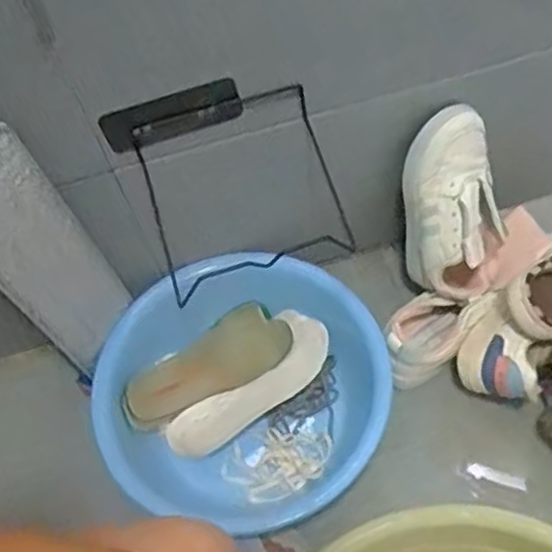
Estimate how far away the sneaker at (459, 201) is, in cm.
83.8
